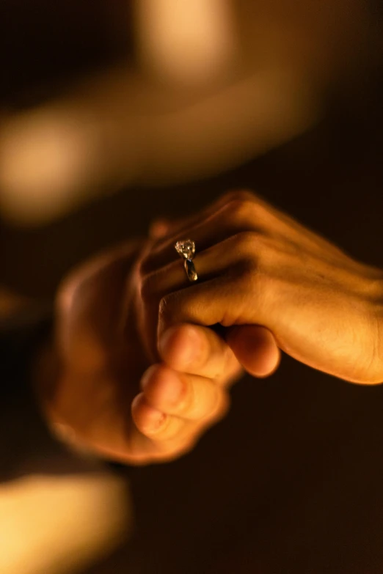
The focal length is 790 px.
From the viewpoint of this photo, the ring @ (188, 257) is 329 mm away.
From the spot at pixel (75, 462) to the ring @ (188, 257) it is 205 mm.
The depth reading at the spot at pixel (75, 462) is 482 mm.
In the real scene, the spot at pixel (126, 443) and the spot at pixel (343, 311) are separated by 148 mm, point to point.
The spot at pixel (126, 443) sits 406 mm from the camera.
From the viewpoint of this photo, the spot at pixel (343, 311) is 316 mm away.
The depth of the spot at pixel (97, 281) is 408 mm.
